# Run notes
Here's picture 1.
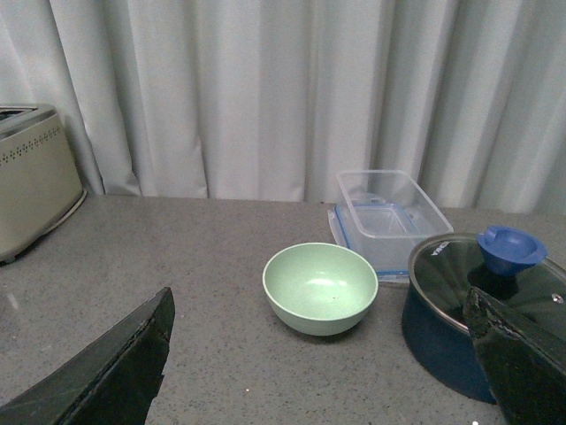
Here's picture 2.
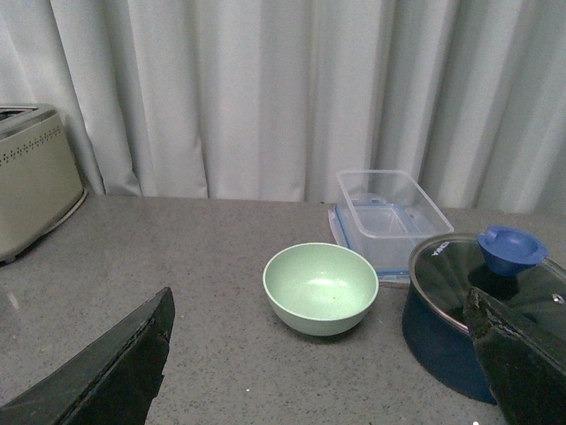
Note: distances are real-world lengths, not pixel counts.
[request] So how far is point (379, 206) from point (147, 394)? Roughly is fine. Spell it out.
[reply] sixty-three centimetres
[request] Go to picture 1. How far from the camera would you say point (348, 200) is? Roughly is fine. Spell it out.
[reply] fifty-three centimetres
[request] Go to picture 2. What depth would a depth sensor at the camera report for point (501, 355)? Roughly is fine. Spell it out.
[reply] eight centimetres
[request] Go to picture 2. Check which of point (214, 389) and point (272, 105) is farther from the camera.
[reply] point (272, 105)
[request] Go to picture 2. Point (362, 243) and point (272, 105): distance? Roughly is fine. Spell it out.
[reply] twenty-nine centimetres
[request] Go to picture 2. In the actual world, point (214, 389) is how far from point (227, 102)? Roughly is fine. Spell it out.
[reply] forty-five centimetres
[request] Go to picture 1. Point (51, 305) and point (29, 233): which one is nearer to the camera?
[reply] point (51, 305)
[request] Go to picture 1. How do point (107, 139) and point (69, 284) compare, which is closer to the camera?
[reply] point (69, 284)
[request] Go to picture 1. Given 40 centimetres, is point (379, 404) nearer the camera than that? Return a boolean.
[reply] true
